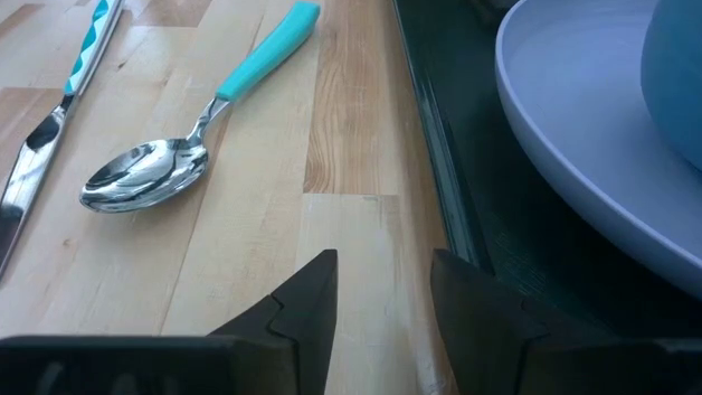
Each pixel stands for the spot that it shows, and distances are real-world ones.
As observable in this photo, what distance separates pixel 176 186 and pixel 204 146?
37 millimetres

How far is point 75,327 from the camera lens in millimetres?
125

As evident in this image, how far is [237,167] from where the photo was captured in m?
0.175

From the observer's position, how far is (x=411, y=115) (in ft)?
0.669

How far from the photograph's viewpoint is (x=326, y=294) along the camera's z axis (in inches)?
3.22

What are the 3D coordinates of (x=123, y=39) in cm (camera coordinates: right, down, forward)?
(-15.4, -10.7, 24.4)

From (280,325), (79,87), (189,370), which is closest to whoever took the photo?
(189,370)

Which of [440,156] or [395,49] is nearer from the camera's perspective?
[440,156]

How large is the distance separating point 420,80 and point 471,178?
0.068 meters

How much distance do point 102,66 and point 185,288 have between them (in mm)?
171

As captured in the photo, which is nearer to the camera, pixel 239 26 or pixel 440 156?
pixel 440 156

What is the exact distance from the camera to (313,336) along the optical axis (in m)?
0.070

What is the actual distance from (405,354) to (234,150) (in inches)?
4.87

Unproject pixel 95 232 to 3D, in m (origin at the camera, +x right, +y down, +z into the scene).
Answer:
(-0.106, 0.014, 0.149)

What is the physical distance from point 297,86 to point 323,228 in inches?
4.08

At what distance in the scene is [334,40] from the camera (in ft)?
0.827

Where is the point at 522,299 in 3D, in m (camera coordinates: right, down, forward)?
(0.035, 0.020, 0.073)

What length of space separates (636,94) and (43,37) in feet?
1.236

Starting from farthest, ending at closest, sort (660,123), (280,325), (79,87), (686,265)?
(79,87), (660,123), (686,265), (280,325)

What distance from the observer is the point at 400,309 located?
133 mm

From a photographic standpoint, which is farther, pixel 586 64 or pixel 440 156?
pixel 586 64

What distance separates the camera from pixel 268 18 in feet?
0.884

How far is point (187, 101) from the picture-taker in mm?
205
